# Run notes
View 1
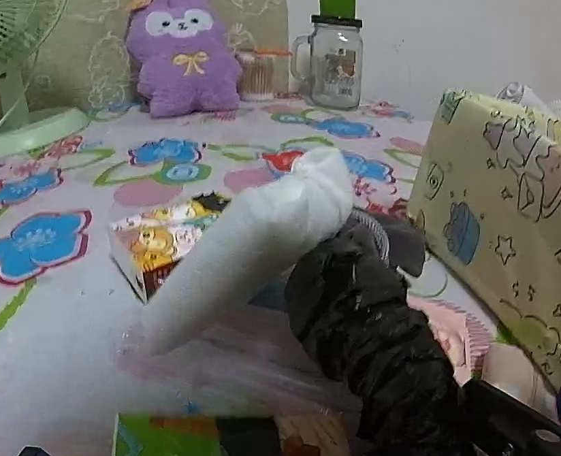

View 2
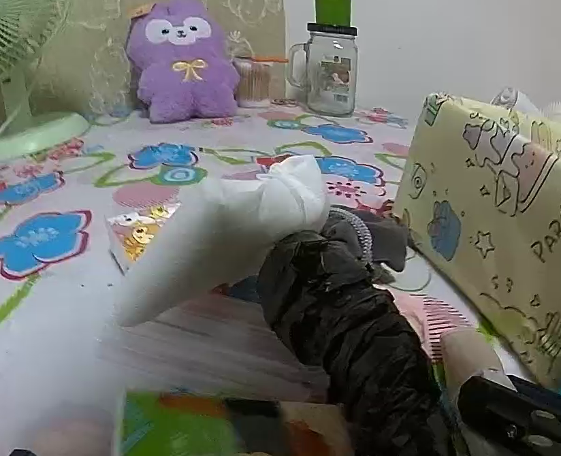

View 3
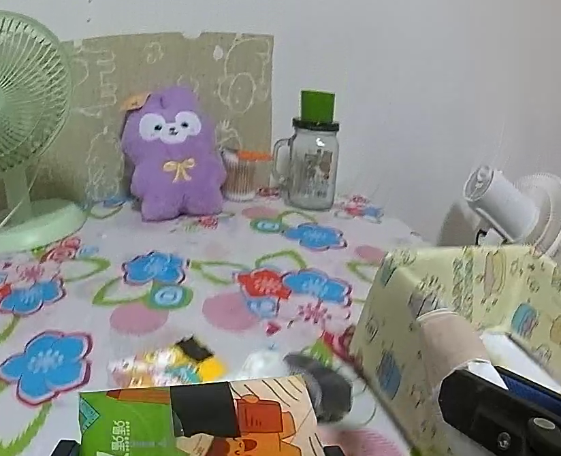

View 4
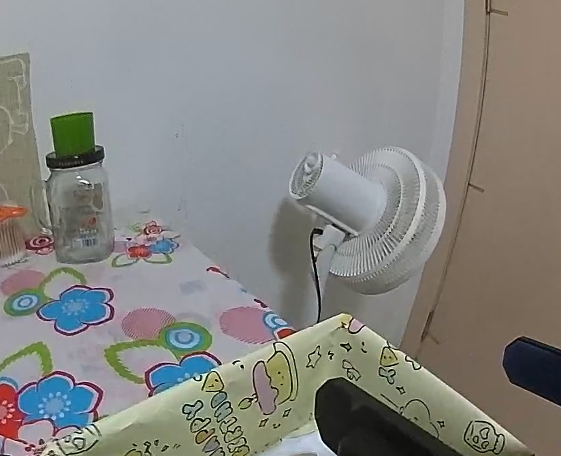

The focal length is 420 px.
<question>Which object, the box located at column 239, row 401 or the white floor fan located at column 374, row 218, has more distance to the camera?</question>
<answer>white floor fan</answer>
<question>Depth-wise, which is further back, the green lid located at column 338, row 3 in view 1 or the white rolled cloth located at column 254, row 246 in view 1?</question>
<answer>green lid</answer>
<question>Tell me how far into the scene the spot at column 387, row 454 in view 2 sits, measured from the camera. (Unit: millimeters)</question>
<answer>103</answer>
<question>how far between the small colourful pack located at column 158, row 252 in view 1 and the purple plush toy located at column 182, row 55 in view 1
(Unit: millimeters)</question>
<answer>403</answer>
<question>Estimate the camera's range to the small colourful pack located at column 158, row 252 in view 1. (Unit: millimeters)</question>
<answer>192</answer>
